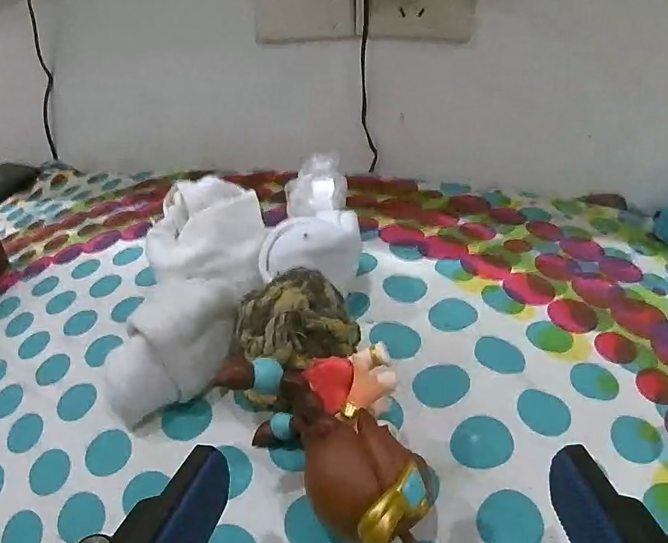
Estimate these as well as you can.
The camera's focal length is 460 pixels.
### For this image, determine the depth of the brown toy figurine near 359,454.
12.0 cm

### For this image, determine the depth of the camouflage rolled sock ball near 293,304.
15.9 cm

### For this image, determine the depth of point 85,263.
30.6 cm

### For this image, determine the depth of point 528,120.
31.4 cm

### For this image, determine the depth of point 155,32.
36.7 cm

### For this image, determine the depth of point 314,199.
26.0 cm

